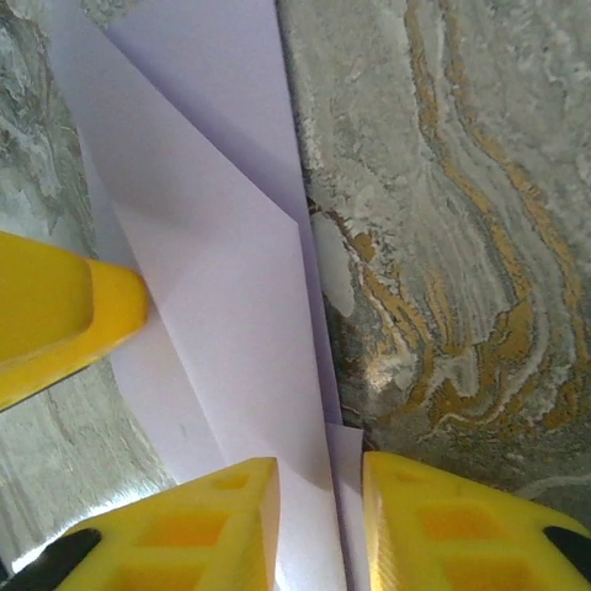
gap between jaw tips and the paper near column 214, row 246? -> 57 mm
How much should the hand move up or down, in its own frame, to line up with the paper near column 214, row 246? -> up 34 mm
